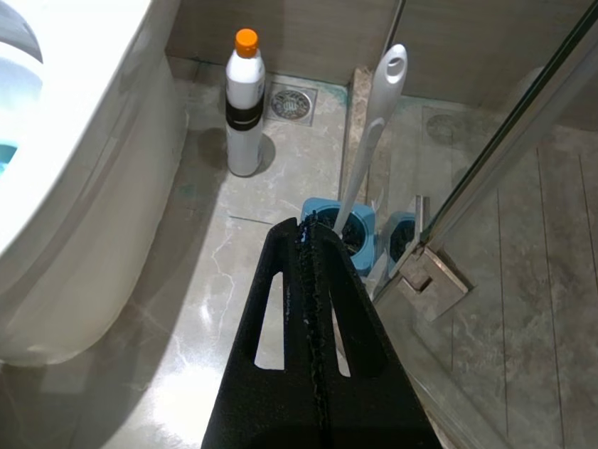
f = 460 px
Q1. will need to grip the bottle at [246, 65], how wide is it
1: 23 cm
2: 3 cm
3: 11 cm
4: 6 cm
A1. 4

